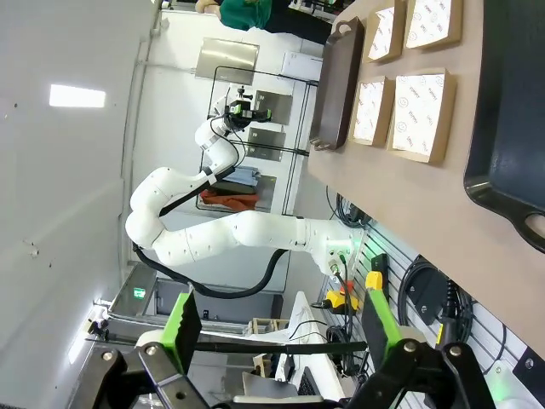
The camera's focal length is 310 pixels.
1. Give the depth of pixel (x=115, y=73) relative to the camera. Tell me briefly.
Somewhere near 2.98 metres.
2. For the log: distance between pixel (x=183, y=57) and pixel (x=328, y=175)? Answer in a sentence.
The distance is about 3.92 metres.
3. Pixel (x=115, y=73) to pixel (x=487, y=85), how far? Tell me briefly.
Best guess: 3.72 metres.
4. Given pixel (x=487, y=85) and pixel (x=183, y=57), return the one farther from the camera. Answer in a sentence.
Pixel (x=183, y=57), it's more distant.
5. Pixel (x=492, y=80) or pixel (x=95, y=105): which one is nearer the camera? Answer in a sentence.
That's pixel (x=492, y=80).
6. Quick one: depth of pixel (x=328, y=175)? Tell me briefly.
Around 0.89 metres.
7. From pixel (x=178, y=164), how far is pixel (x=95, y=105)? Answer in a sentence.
They're about 1.58 metres apart.
